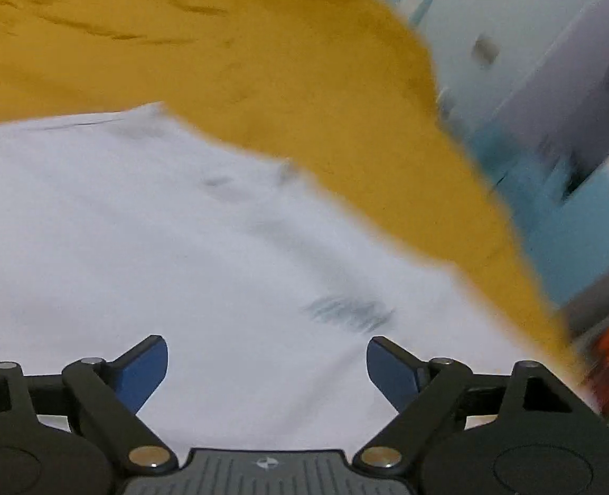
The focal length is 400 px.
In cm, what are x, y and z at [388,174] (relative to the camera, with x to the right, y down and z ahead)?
(14.7, -12.6, 67.0)

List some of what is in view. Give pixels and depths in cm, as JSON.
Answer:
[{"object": "shirt", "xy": [138, 239], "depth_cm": 29.4}, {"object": "bedspread", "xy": [106, 28], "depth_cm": 49.3}]

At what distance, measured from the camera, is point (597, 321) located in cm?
159.8

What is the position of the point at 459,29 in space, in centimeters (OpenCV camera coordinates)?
(86.6, -116.9, 179.9)

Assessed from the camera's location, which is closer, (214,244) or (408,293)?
(214,244)

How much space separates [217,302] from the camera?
0.989ft

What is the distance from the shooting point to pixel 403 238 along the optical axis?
0.552 metres

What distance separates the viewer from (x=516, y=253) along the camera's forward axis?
87.3 centimetres

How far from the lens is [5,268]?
0.207 m

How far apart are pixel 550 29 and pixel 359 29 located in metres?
1.324

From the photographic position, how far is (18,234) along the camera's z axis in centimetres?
22.8

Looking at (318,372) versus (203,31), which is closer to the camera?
(318,372)

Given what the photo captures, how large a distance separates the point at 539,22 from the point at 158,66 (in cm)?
222.4

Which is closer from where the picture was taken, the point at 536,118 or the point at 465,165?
the point at 465,165

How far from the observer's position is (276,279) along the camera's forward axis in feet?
1.168

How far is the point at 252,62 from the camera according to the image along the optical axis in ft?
2.265

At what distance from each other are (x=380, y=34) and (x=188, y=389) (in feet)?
5.292

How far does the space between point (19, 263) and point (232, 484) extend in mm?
243
